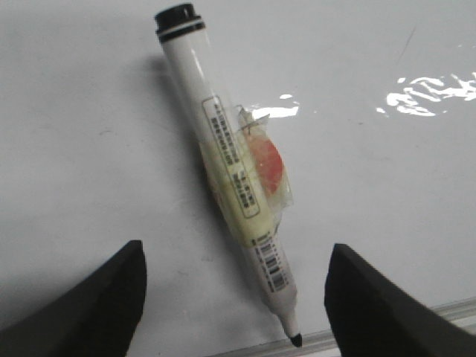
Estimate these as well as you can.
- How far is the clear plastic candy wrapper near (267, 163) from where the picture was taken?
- 5.4 inches.
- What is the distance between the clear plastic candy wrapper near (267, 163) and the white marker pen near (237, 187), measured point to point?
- 0.7 inches.
